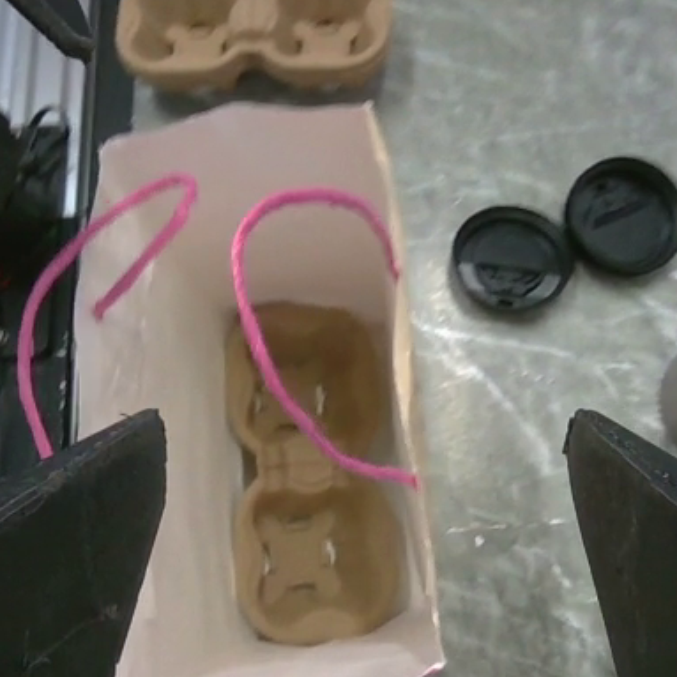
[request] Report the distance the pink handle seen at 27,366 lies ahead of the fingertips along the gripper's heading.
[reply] Around 8.7 inches forward.
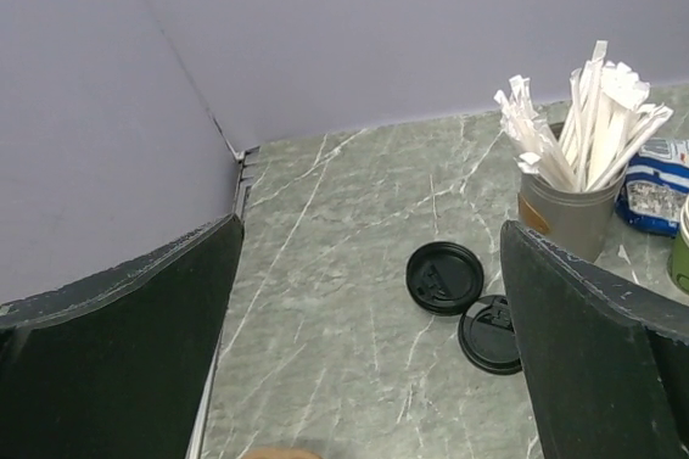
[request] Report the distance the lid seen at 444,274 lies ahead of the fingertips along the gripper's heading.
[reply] Around 7.5 inches forward.
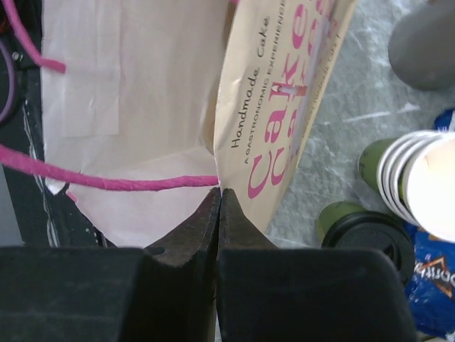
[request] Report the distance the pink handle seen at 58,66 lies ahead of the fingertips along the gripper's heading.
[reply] Around 11.0 inches forward.
